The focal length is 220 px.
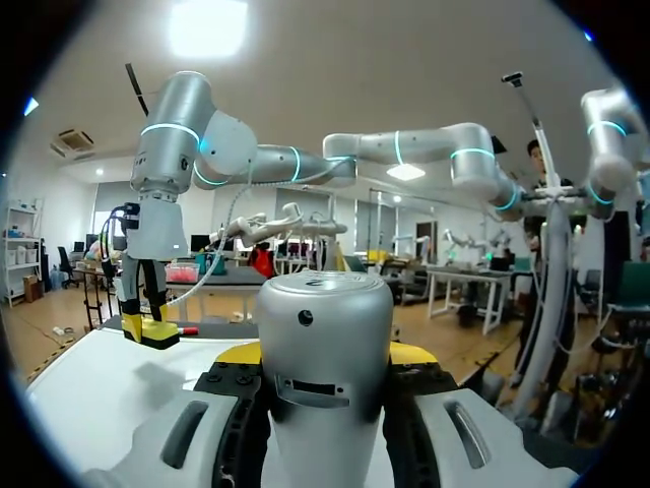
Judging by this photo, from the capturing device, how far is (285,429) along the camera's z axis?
0.067 meters

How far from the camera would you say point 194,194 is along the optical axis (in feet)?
12.377

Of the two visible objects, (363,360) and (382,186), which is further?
(382,186)

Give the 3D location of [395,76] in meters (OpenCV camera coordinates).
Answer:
(0.635, -1.691, 1.500)

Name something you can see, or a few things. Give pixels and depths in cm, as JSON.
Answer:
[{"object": "probe", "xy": [322, 377], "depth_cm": 6.4}]

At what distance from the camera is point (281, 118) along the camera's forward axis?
235.3 centimetres

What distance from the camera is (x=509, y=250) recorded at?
306.1 centimetres

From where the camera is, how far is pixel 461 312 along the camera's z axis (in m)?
2.838

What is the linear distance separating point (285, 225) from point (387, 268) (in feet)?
6.533

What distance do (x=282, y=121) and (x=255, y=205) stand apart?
2.328 metres

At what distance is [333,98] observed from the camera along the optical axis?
1.952m

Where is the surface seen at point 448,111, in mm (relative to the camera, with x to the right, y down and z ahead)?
(1396, -1652, 1854)

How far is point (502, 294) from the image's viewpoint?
8.172ft

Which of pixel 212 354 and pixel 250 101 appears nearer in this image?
pixel 212 354

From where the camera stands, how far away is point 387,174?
161.24 inches

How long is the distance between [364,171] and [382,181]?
1.948 ft

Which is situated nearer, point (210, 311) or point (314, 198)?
point (210, 311)

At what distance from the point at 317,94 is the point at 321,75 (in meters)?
0.305
